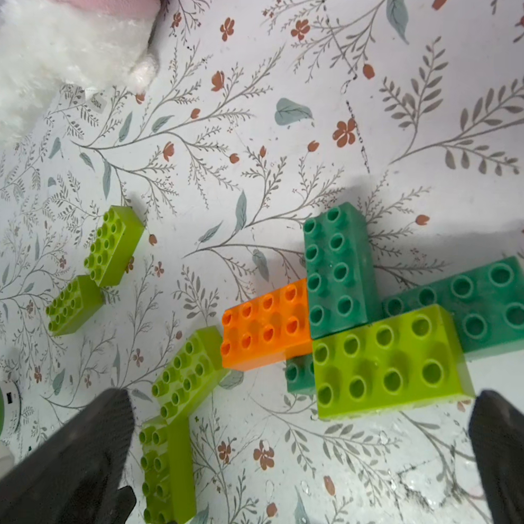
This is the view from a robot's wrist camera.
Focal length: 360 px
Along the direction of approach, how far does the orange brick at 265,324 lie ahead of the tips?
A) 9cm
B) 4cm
A)
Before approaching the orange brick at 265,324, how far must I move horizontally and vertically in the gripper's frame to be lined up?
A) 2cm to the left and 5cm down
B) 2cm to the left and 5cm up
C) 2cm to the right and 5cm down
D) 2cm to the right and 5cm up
A)
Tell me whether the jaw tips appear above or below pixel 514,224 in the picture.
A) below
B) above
A)
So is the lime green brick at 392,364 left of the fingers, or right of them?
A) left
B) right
B)
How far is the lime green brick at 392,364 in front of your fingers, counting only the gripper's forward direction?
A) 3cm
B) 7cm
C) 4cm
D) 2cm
C)
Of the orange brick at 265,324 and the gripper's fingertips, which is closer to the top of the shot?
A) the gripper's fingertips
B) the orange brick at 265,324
B)
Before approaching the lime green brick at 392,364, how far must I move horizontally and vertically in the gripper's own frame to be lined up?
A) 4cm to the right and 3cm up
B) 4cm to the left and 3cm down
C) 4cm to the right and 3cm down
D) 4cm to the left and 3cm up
C)
